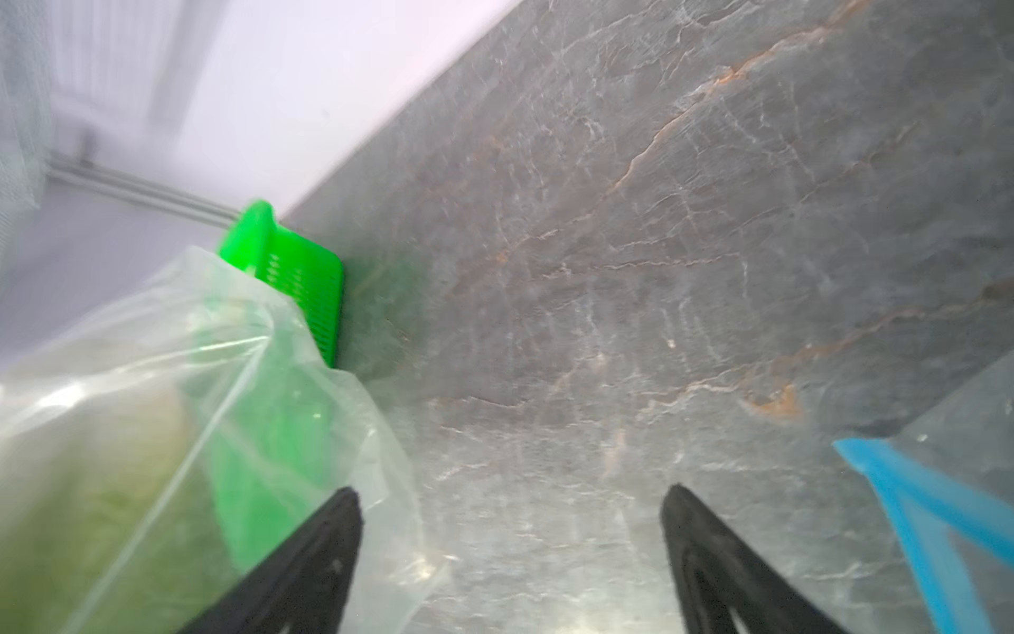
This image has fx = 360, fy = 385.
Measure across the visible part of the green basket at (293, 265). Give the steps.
True size ~ 16.3 cm
Edge pixels: (240, 217), (338, 316)
Size in the image = sqrt((338 - 240)**2 + (316 - 217)**2) = 139 px
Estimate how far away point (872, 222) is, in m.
0.136
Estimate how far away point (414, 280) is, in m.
0.334
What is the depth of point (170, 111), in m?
0.470
